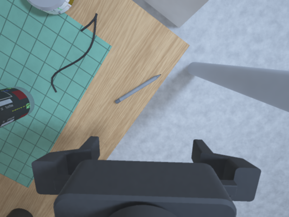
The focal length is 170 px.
So how far away from us is the pen at <137, 88> in this picture?
Options: 74.5 centimetres | 34.8 centimetres | 16.2 centimetres
Answer:
34.8 centimetres
Given the spot at <66, 94> and the spot at <87, 7>, return the one closer to the camera.
Options: the spot at <66, 94> | the spot at <87, 7>
Answer:
the spot at <87, 7>
depth of the spot at <117, 34>
Options: 32.6 centimetres | 7.4 centimetres | 3.5 centimetres | 15.5 centimetres
Answer:
32.6 centimetres
